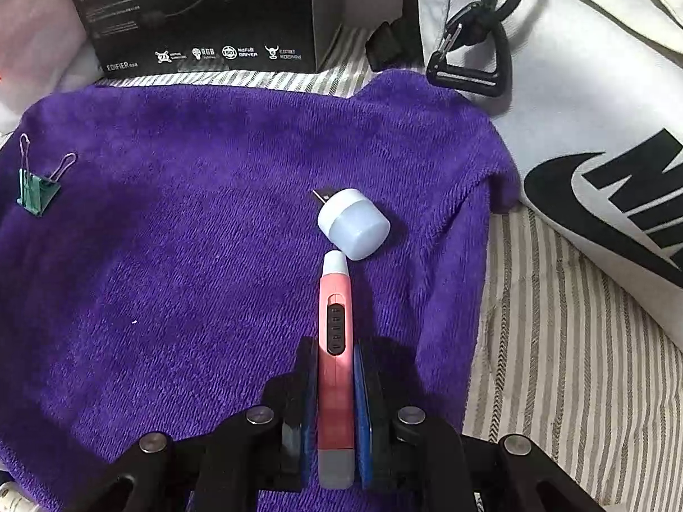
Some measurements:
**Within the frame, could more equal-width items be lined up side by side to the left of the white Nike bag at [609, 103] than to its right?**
Yes

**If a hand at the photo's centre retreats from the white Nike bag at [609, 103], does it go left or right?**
Left

